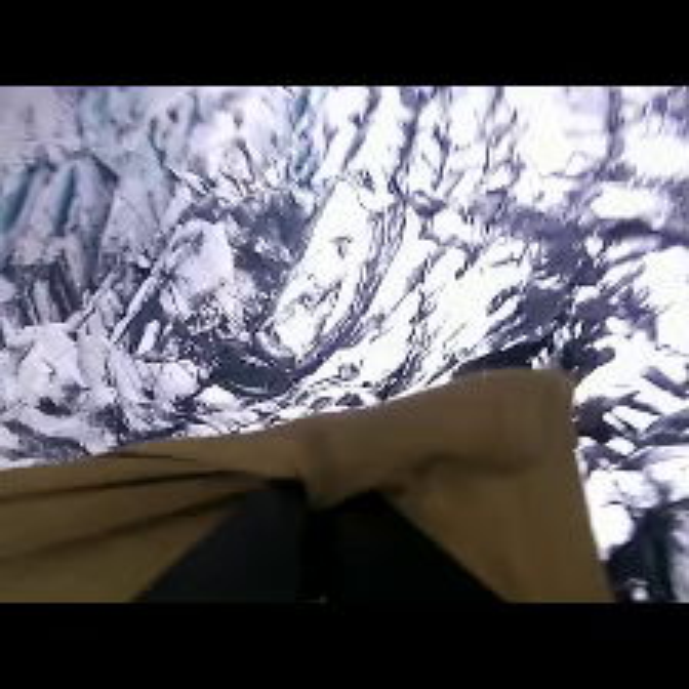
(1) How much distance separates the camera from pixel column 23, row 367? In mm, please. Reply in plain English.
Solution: Estimated at 491 millimeters.
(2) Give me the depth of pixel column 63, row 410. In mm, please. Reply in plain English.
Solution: Somewhere near 479 millimeters.
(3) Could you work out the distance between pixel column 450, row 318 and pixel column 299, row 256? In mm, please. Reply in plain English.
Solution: Somewhere around 98 millimeters.
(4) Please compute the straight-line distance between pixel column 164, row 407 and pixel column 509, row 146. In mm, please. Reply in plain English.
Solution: Looks like 253 millimeters.
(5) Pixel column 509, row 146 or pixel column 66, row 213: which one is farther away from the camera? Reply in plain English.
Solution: Pixel column 66, row 213 is deeper.
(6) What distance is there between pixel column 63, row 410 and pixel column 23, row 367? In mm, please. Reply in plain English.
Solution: roughly 45 millimeters
